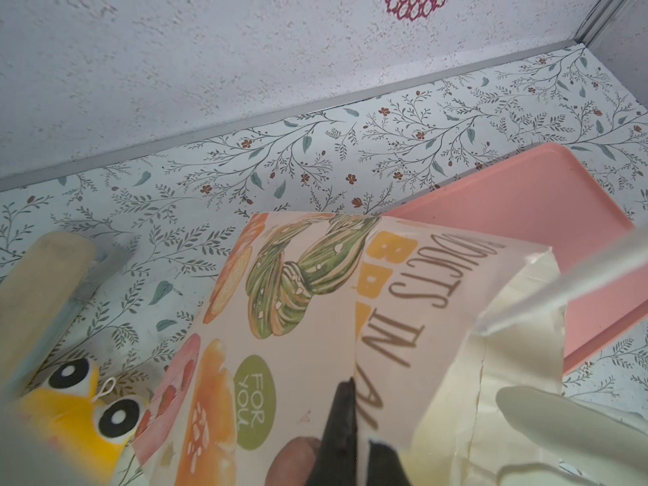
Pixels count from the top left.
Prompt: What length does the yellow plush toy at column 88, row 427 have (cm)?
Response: approximately 9.3 centimeters

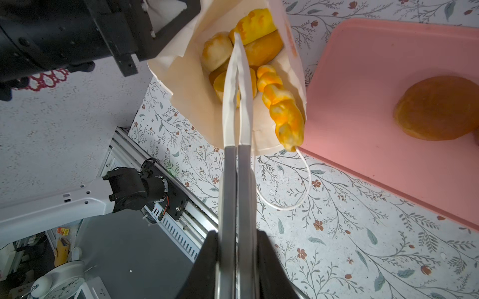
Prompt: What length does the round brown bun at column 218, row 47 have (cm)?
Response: approximately 5.2 centimeters

